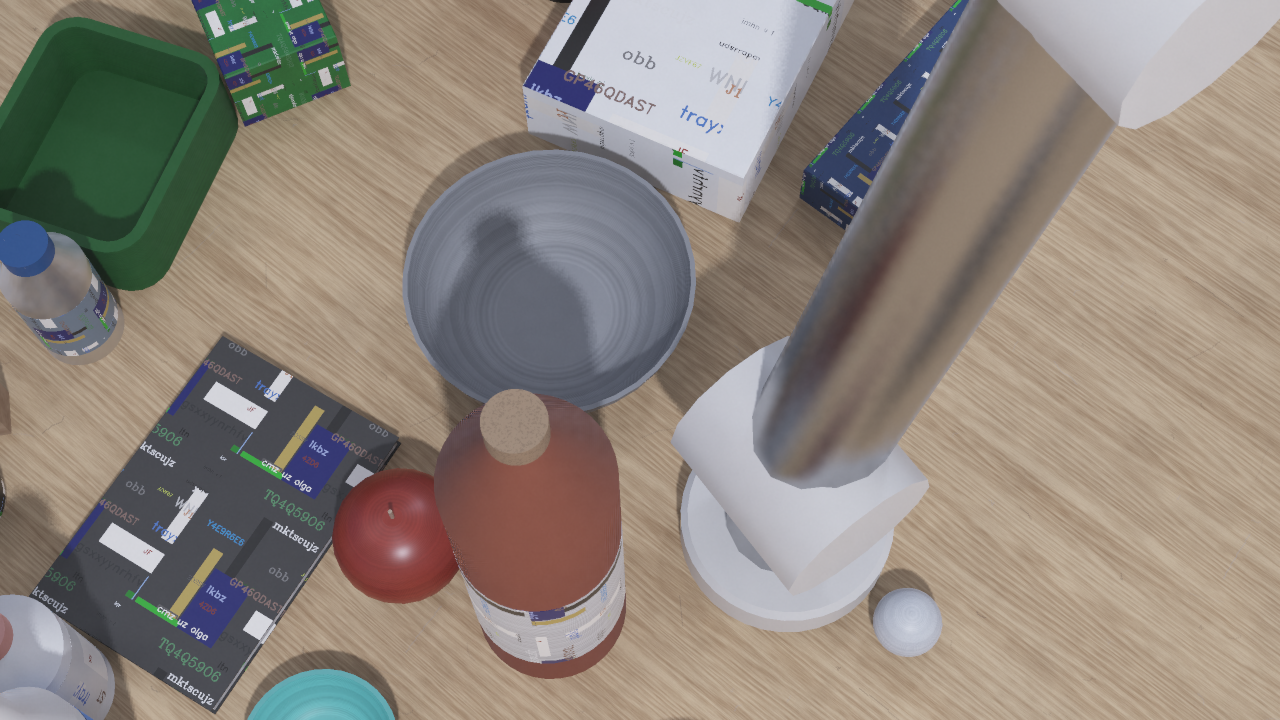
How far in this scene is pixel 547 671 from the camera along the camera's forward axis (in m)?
1.027

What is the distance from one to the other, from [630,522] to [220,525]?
0.246 m

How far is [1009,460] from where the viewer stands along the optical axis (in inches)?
43.10

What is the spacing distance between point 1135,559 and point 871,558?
16.6 centimetres

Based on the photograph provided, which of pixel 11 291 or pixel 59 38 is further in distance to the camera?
pixel 59 38

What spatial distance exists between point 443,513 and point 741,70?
0.419 meters

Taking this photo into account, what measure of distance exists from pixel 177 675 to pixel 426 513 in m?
0.178

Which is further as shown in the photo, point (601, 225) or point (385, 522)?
point (601, 225)

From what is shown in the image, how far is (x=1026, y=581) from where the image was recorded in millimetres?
1065

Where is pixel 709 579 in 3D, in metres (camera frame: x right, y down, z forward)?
(0.040, 0.127, 1.033)

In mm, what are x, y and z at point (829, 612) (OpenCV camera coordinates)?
(109, 145, 1027)

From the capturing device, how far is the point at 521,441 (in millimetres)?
771

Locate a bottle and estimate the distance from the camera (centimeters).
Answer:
(536, 530), 81.5 centimeters

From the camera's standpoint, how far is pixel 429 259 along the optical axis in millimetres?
1111

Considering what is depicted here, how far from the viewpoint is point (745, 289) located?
114.0cm

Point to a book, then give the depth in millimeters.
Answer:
[215,523], 1072 millimeters

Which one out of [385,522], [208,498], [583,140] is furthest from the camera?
[583,140]

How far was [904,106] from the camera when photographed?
3.763 ft

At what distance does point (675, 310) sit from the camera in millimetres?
1100
